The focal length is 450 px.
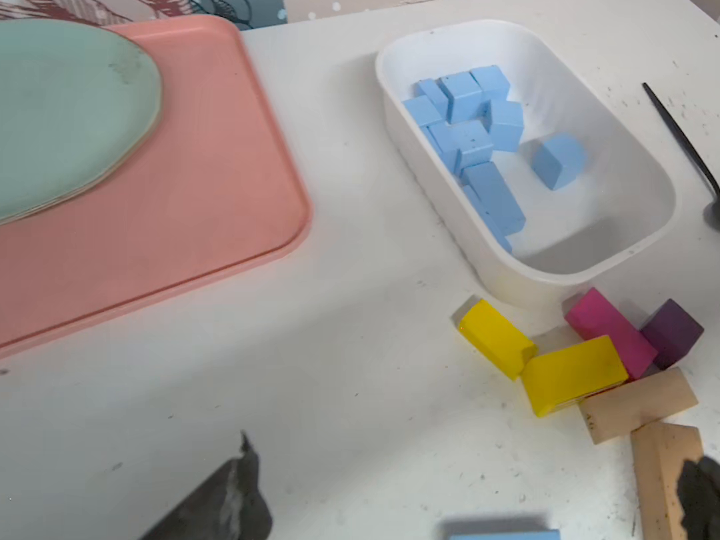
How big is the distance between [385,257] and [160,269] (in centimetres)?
14.6

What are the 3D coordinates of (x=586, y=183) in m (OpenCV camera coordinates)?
(0.201, -0.072, 0.362)

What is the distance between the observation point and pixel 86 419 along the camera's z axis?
0.30m

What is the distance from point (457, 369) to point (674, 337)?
5.78 inches

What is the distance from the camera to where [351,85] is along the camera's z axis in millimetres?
426

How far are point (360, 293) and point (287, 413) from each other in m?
0.08

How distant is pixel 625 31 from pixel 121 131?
54.0 centimetres

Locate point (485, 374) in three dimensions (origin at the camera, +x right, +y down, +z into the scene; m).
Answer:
(0.084, 0.064, 0.292)

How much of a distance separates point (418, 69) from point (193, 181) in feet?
0.66

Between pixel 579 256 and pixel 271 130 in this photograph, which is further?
pixel 271 130

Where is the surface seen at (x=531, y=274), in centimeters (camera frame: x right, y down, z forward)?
(10.1, 0.2, 25.2)

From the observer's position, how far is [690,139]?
39.1cm

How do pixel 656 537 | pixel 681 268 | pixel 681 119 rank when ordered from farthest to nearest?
pixel 681 119
pixel 681 268
pixel 656 537

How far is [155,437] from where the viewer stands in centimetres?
28.9

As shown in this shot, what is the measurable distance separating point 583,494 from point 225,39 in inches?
18.07

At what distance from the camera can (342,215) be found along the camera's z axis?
1.169 feet

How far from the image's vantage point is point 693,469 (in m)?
0.08

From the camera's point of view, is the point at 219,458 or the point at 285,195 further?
the point at 285,195

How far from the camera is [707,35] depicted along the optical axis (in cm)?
47.8

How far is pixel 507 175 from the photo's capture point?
37.1 centimetres

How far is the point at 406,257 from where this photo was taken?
1.106 ft

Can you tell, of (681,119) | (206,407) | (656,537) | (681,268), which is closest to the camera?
(656,537)

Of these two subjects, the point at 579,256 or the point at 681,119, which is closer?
the point at 579,256
